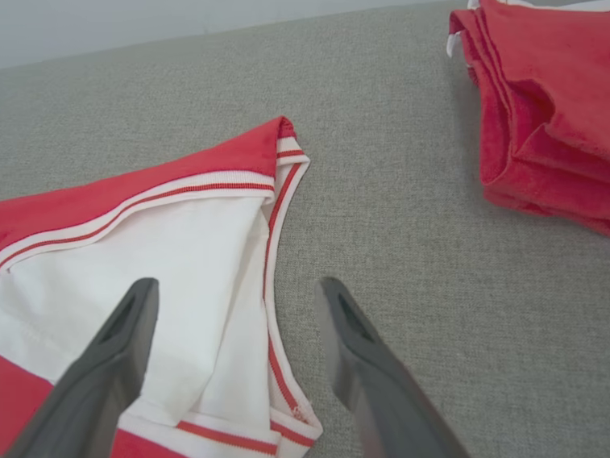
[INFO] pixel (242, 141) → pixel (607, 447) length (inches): 8.0
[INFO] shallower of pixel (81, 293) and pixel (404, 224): pixel (81, 293)
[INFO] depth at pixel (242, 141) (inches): 8.6
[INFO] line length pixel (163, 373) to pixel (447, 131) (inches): 7.8
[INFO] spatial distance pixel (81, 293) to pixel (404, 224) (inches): 6.4
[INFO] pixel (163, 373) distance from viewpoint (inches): 6.2
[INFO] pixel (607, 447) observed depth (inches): 5.9
